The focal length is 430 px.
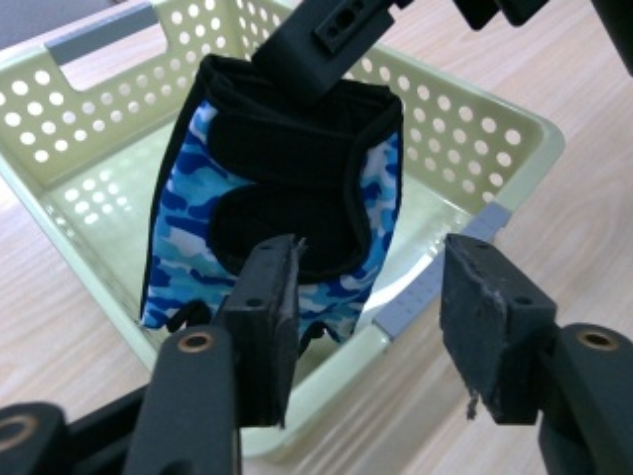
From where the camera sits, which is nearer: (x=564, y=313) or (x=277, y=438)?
(x=277, y=438)

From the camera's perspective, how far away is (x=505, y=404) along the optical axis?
0.242ft

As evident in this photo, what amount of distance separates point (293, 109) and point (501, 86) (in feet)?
1.017

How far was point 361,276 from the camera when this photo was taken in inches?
6.21

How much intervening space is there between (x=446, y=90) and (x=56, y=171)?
0.915 feet

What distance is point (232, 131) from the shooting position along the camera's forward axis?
0.132 meters

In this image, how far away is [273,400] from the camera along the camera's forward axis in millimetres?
74

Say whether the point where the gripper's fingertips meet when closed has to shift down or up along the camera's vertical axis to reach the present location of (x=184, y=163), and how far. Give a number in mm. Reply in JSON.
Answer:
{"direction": "up", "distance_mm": 31}

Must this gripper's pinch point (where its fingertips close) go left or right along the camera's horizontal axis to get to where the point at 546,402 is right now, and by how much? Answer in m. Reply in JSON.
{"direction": "right", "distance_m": 0.022}

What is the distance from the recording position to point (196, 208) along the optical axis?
0.148 metres

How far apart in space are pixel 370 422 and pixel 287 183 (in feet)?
0.446

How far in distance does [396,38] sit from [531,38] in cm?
13.6

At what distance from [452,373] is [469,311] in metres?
0.157

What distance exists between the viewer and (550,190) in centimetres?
29.6

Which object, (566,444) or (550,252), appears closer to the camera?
(566,444)

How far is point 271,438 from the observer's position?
0.134 meters

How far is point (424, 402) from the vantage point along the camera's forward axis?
0.707 ft

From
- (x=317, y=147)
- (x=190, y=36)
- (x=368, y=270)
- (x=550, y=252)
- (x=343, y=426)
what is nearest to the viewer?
(x=317, y=147)

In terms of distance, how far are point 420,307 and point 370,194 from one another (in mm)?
47

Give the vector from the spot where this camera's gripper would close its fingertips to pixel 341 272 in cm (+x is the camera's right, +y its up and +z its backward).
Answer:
(-0.6, -0.5, -4.1)

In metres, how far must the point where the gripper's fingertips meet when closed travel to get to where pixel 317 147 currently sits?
0.043

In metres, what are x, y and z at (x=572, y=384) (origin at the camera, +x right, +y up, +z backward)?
(0.036, -0.021, -0.058)

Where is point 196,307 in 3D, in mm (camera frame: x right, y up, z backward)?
(-49, -29, -179)

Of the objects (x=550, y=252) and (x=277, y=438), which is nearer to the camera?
(x=277, y=438)

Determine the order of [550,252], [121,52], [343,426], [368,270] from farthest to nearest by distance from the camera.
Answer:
[121,52] > [550,252] > [343,426] > [368,270]

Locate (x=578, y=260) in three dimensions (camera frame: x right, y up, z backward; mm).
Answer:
(164, -14, -259)

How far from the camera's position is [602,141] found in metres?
0.323
